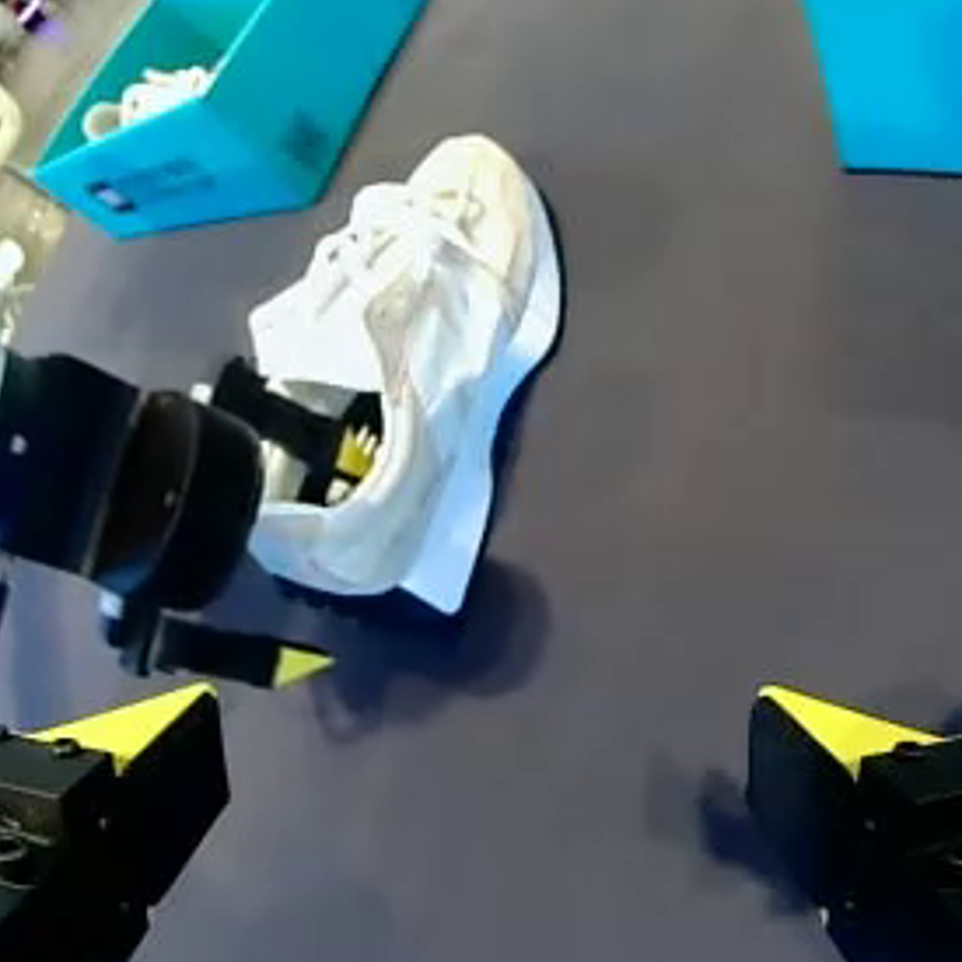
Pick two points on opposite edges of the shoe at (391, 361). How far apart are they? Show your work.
Actual span ≈ 13.8 cm
Edge pixels: (251, 311), (508, 403)
Apparent span = √((508 - 251)² + (403 - 311)²) = 273 px
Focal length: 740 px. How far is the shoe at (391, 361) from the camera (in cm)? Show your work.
Depth = focal length · actual span / apparent span = 740 · 13.8 / 273 = 37.4 cm
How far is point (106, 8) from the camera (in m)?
4.37
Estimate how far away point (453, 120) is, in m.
0.54
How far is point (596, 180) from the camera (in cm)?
43.8
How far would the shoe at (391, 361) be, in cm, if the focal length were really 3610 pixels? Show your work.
Depth = focal length · actual span / apparent span = 3610 · 13.8 / 273 = 182.5 cm
